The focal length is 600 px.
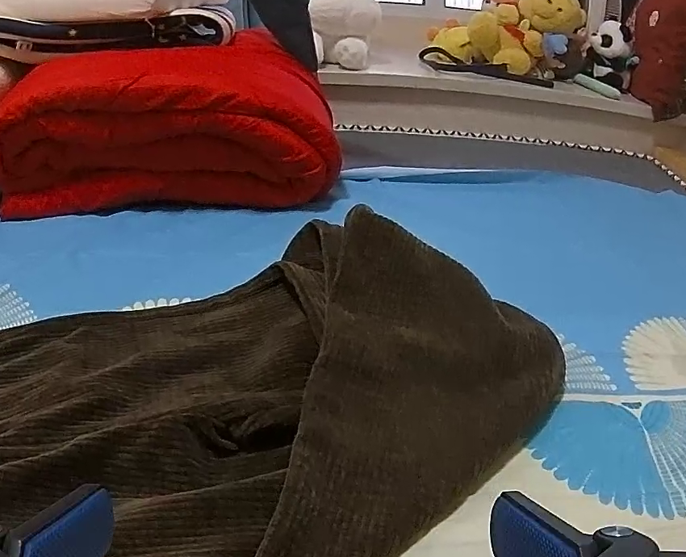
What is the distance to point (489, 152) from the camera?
1.28 meters

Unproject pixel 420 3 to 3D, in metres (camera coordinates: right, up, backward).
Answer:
(0.294, 1.028, -2.079)

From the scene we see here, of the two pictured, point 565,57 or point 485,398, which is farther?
point 565,57

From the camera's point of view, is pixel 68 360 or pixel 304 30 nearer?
pixel 68 360

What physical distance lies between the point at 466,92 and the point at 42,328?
3.689 feet

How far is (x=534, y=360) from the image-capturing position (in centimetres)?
46.0

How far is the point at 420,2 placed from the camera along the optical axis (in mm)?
2075

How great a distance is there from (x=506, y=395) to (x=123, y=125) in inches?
26.68

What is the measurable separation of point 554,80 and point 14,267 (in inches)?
53.49

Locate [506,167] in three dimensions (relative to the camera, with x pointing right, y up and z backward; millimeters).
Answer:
(328, 228, -1175)

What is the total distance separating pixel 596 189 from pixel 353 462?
3.051 feet

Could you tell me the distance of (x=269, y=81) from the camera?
0.88 meters

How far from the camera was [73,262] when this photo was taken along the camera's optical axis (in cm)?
76.6

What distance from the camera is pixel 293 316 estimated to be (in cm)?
54.5

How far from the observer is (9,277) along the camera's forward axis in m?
0.73

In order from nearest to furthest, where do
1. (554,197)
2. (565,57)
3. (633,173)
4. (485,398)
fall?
(485,398)
(554,197)
(633,173)
(565,57)

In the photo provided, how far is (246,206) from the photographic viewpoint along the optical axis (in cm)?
94.2

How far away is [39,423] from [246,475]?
0.18 meters

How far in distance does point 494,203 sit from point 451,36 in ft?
2.71

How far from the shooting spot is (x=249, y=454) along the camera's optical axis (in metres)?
0.39

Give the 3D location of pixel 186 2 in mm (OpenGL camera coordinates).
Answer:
(-254, 476, -927)

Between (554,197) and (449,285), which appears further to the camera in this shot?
(554,197)

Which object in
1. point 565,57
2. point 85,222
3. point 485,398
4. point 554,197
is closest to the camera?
point 485,398
